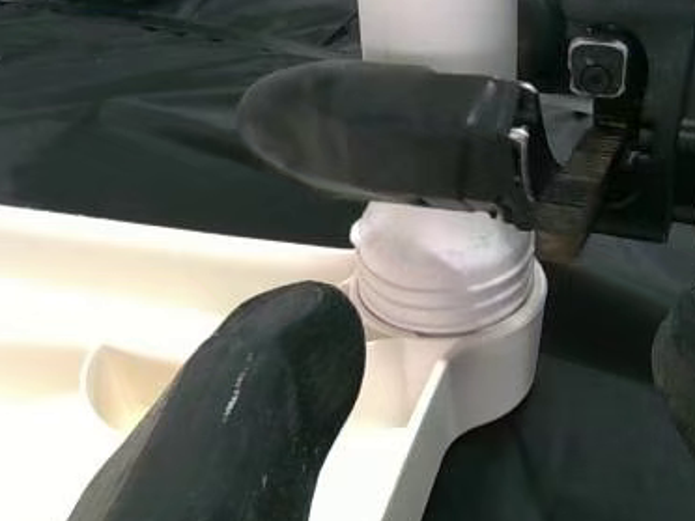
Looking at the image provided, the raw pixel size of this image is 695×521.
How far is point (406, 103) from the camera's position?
149 millimetres

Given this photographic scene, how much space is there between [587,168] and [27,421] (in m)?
0.153

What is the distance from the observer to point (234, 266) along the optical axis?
0.203 meters

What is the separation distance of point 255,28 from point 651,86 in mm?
365

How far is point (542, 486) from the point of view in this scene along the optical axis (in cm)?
18.1

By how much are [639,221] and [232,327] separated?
113 millimetres

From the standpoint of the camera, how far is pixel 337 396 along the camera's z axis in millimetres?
94

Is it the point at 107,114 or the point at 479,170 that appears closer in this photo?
the point at 479,170

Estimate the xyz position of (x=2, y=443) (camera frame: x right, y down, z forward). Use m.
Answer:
(-0.085, 0.046, 0.199)

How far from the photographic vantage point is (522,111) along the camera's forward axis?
0.141 metres

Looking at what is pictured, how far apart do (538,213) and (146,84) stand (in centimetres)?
31.8

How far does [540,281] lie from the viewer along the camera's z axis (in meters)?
0.192

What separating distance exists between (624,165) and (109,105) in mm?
295

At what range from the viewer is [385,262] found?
0.575ft

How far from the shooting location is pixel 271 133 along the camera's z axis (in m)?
0.178

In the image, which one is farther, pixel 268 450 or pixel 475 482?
pixel 475 482

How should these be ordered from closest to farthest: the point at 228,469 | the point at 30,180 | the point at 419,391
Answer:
the point at 228,469 < the point at 419,391 < the point at 30,180

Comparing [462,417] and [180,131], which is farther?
[180,131]

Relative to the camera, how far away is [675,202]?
0.515 feet

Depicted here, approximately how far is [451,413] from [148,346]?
8.0 centimetres

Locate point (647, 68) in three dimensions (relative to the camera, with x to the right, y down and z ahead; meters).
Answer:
(0.059, -0.038, 0.144)

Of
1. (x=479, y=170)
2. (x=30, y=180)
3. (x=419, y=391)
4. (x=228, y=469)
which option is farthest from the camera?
(x=30, y=180)

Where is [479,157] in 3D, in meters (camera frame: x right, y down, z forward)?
(0.025, -0.019, 0.141)
